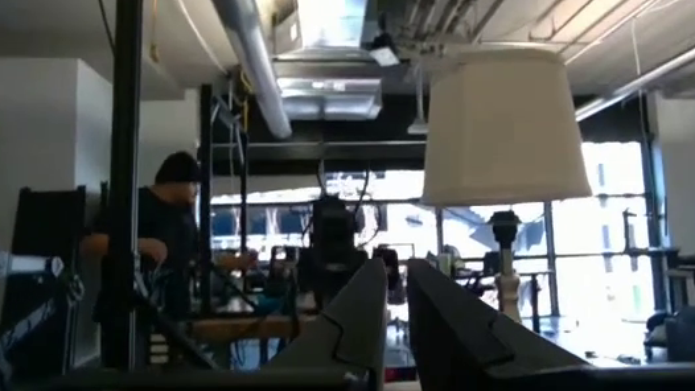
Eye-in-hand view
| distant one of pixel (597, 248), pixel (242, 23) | pixel (597, 248) |
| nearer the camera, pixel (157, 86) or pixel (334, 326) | pixel (334, 326) |
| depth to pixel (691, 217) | 13.4 feet |
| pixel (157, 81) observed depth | 14.4 feet |
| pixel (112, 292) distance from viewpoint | 2.4 feet |
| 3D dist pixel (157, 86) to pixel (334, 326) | 16.0 feet |
